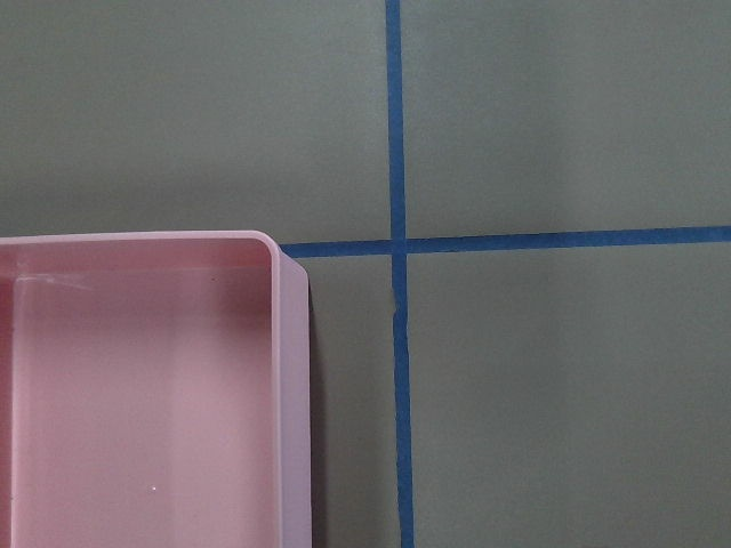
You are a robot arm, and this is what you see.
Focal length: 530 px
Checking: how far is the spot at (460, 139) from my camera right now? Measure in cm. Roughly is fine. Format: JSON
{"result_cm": 36}
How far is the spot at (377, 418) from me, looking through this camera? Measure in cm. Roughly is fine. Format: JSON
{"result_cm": 36}
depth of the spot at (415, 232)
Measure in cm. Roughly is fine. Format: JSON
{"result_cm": 36}
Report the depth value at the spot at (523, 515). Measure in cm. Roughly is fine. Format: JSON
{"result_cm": 35}
